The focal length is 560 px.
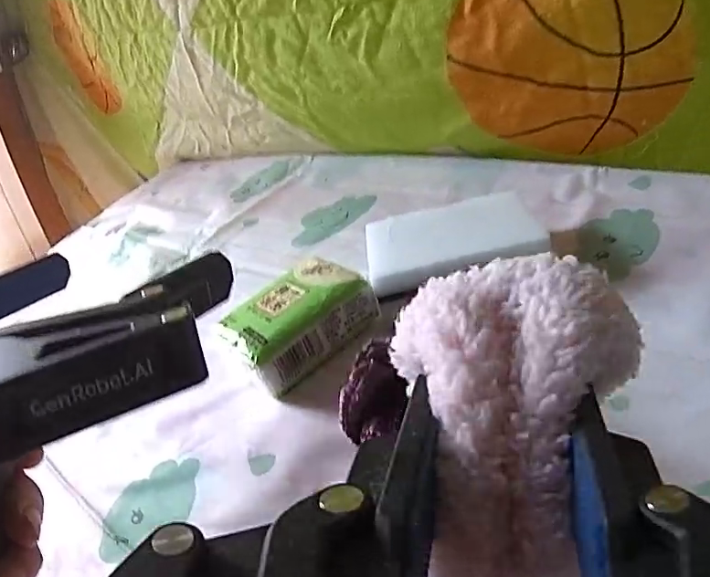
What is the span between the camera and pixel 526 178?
0.35 m

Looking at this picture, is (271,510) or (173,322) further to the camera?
(271,510)

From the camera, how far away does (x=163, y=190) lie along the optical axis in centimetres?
54.3

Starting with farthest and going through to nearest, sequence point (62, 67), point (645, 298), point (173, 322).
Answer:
point (62, 67), point (645, 298), point (173, 322)

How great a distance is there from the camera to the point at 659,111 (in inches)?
10.90

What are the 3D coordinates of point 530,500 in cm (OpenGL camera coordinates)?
(3.0, -3.9, -9.4)

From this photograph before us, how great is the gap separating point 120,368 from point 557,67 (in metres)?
0.27

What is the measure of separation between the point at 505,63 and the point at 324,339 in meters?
0.19

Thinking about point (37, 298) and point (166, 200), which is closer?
point (37, 298)

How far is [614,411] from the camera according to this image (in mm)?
186

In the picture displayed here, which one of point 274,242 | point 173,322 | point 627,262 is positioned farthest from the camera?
point 274,242

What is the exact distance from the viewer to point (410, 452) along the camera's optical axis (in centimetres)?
9.3

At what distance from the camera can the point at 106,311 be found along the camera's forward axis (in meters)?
0.15

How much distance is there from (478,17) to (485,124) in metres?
0.08

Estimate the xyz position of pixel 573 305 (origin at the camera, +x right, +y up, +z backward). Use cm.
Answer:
(4.4, -0.4, -10.8)

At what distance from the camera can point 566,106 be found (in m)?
0.30

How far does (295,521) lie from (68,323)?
10.5 centimetres

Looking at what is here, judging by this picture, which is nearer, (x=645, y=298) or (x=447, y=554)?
(x=447, y=554)

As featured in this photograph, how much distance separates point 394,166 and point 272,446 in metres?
0.25

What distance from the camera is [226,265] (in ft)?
0.66

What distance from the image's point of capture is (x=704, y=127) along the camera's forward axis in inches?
10.59

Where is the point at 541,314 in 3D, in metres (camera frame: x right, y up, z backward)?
(0.038, -0.006, -0.110)

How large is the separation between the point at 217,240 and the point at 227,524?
0.24m
